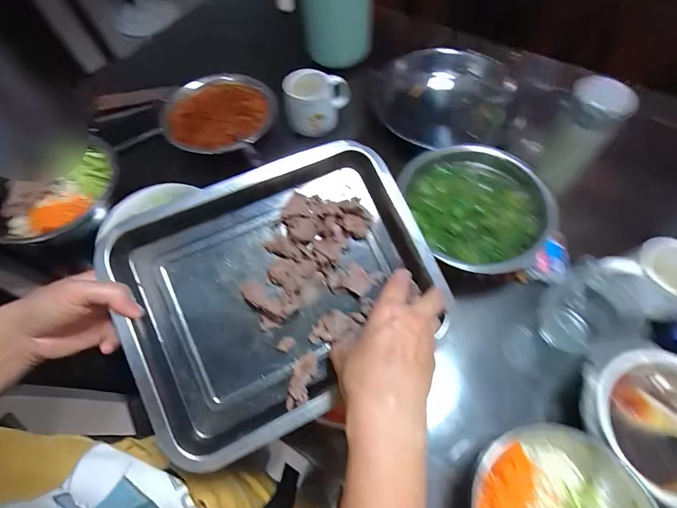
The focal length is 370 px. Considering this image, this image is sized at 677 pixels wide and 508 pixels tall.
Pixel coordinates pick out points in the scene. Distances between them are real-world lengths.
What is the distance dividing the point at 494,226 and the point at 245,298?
38.8 centimetres

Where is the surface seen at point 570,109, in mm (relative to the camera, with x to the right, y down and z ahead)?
(291, -181, 460)

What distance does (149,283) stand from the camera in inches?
13.77

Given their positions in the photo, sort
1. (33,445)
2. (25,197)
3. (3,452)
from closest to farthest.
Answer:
(3,452) → (33,445) → (25,197)

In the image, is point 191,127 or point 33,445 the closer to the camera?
point 33,445

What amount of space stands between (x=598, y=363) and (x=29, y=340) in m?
0.591

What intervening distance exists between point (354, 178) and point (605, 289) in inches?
14.80

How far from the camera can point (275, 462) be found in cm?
63.2

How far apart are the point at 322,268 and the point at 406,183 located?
0.268 metres

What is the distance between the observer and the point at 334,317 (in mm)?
373

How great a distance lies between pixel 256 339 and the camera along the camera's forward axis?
360 mm

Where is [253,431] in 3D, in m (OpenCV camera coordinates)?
(-0.074, 0.156, 0.323)

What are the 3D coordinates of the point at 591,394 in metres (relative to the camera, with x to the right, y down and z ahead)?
(0.288, 0.160, 0.419)

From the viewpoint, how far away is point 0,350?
0.320 metres

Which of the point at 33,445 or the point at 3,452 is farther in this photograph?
the point at 33,445

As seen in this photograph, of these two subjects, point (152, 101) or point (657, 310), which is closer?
point (657, 310)

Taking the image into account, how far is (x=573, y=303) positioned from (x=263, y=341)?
0.433 metres

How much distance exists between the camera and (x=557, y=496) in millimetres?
383

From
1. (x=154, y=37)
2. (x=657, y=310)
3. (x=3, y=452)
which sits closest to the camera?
(x=3, y=452)

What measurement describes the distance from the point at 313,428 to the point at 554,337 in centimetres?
38.0

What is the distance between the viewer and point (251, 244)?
38.2 cm

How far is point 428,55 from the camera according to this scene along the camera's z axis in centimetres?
74.8

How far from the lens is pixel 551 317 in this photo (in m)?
0.535
